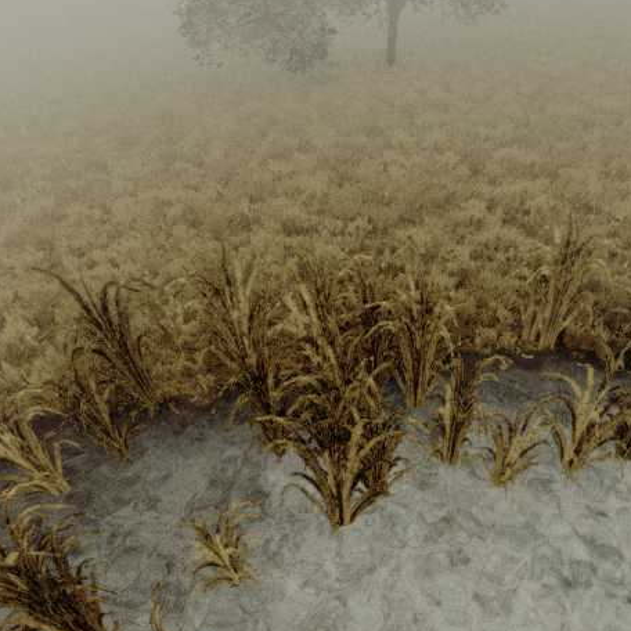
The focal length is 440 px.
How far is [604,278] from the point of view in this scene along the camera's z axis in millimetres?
5734

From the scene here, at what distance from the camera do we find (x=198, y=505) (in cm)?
439

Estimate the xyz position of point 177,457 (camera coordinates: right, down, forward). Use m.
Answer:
(-1.48, 1.55, 4.88)

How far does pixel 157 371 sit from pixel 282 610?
327 cm

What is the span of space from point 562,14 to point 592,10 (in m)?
3.50

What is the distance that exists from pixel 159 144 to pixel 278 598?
41.9 ft

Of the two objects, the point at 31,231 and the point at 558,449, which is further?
the point at 31,231

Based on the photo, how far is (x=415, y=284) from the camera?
21.8 ft

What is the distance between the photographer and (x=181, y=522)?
4275mm

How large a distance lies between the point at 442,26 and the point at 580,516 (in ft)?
107

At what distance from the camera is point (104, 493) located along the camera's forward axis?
15.2 ft

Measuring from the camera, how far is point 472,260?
6604mm

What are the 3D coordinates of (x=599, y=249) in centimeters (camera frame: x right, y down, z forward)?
(423, -96, 629)

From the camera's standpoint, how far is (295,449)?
10.4 feet

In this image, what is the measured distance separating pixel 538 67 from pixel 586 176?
1081cm

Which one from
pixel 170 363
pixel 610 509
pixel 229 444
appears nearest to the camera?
pixel 610 509

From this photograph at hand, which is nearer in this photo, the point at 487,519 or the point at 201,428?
the point at 487,519

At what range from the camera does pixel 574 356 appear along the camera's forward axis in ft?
17.1

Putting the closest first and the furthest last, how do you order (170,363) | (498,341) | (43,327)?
1. (498,341)
2. (170,363)
3. (43,327)

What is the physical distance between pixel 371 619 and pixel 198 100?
58.9 feet

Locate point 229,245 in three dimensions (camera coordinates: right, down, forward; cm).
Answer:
(-155, -126, 837)

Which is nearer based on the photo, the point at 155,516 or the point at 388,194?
the point at 155,516

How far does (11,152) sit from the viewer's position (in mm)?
13225
